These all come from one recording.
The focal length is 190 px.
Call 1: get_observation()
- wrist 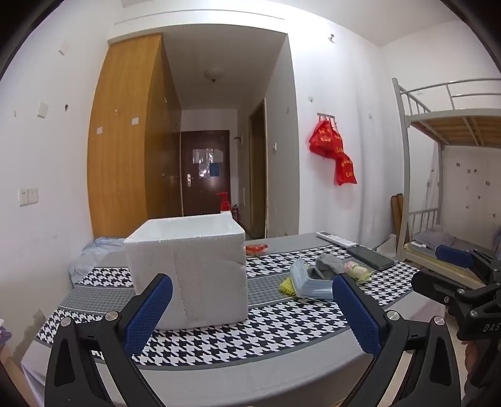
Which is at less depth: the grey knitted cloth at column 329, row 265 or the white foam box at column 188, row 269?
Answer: The white foam box
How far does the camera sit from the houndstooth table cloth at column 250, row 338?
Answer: 0.26 metres
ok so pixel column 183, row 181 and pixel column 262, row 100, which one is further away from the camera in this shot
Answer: Pixel column 183, row 181
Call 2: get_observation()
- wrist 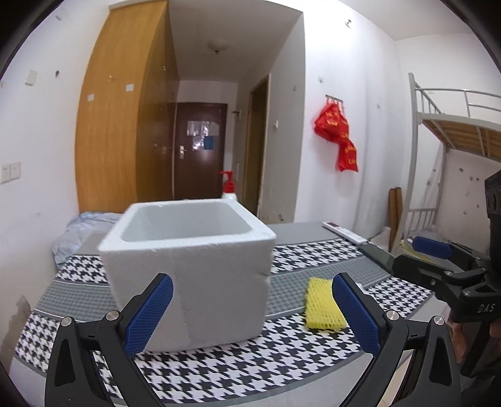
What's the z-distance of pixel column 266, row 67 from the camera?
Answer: 1.91 metres
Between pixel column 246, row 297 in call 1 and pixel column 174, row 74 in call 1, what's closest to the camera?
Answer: Pixel column 246, row 297 in call 1
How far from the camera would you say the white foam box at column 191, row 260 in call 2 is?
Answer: 0.16 metres
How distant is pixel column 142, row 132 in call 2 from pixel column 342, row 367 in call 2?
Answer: 1.73 metres
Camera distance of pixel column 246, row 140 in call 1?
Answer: 3.18 metres
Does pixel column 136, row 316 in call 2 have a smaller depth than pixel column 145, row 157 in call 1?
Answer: Yep
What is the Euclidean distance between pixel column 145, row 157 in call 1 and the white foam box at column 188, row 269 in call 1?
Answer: 1.43 metres
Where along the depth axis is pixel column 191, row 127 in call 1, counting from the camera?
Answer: 3.61 metres
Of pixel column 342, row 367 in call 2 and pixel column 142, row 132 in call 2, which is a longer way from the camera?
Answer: Pixel column 142, row 132 in call 2
